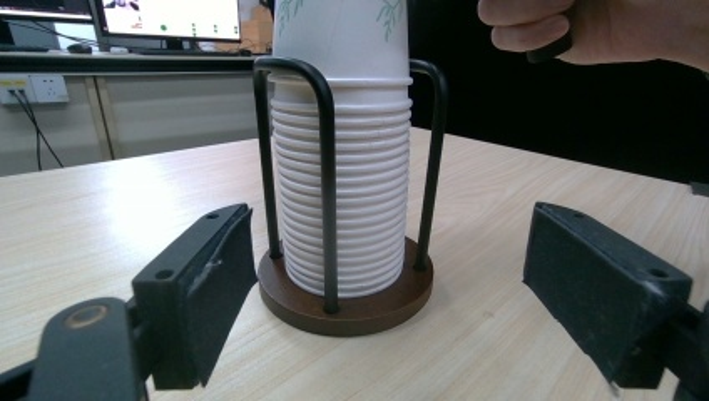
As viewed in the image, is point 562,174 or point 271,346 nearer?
point 271,346

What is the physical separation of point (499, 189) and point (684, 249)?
157 millimetres

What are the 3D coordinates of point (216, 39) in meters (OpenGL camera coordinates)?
(-0.663, 0.775, -1.730)

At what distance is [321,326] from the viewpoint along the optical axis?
182 mm

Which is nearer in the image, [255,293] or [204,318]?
[204,318]

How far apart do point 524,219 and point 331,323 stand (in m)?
0.22

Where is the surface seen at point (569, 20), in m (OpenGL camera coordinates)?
(0.116, 0.097, -0.194)

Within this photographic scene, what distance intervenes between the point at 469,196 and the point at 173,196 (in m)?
0.29

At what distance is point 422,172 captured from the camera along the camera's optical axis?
0.43 meters

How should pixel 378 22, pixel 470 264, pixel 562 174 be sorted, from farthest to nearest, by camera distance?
pixel 562 174, pixel 470 264, pixel 378 22

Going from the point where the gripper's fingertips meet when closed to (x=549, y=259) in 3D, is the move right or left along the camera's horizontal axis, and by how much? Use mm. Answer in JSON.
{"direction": "right", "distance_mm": 38}

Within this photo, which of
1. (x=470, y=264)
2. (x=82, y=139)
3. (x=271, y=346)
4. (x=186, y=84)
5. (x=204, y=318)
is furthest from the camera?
(x=186, y=84)

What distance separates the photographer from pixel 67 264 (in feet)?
0.77

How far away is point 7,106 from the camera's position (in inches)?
44.37

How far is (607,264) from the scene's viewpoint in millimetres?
69

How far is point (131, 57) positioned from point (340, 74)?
147.3 centimetres

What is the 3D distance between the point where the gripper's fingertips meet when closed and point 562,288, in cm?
5.1

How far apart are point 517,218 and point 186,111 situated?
4.967ft

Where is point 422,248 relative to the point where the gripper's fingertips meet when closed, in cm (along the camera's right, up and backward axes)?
(3.0, -2.0, -10.1)

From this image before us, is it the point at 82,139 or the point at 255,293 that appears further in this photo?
the point at 82,139

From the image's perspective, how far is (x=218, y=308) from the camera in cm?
7.7

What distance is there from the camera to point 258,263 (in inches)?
9.63

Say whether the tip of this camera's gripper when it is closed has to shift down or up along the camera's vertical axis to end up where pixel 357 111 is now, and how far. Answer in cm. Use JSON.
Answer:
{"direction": "up", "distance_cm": 4.6}

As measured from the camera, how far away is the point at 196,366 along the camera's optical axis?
67mm

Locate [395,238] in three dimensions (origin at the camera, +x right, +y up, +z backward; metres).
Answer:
(0.022, -0.020, -0.197)

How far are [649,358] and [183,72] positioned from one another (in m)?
1.66

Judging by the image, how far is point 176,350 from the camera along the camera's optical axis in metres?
0.07
